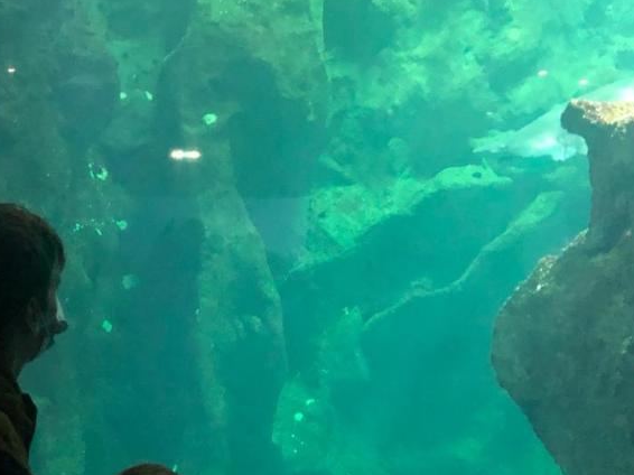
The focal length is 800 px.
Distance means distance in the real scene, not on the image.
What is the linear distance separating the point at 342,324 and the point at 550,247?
17.3 feet

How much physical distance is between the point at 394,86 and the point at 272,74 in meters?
5.20

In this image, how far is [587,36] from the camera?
28123 mm

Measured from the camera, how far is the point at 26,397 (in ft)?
5.78

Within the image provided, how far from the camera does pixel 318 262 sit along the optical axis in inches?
782

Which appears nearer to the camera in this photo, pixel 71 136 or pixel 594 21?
pixel 71 136

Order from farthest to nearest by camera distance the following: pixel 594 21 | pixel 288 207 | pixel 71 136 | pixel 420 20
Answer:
1. pixel 594 21
2. pixel 420 20
3. pixel 288 207
4. pixel 71 136

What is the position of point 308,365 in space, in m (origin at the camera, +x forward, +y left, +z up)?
(20.33, 0.23, -3.26)

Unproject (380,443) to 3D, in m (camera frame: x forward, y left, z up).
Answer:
(20.49, -1.59, -5.24)

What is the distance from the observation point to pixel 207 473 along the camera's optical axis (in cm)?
1591

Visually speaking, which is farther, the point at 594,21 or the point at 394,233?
the point at 594,21

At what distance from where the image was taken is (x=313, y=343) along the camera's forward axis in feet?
67.0

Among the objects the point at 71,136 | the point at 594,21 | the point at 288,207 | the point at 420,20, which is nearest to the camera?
the point at 71,136

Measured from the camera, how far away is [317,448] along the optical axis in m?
19.5

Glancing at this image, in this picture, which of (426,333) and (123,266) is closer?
(123,266)

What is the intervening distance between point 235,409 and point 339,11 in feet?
35.8

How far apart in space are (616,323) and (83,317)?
9207 millimetres

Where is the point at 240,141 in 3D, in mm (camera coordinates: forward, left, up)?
(18262, 1756, 2112)

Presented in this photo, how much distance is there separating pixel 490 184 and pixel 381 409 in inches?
248

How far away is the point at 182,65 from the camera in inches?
682

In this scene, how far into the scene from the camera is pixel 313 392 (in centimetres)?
2014

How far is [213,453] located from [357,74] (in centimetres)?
1109

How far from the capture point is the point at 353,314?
68.1 feet
